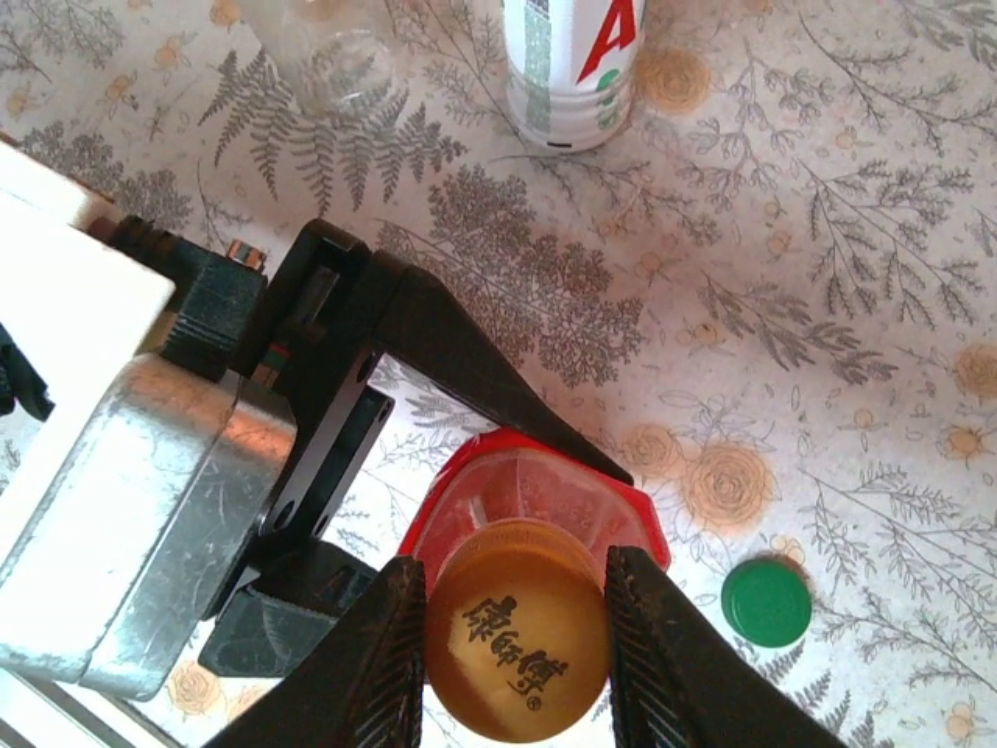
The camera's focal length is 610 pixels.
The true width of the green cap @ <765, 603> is 41 mm.
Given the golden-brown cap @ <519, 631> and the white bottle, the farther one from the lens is the white bottle.
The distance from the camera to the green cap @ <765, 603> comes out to 287 mm.
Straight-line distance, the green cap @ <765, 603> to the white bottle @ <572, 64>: 260 mm.
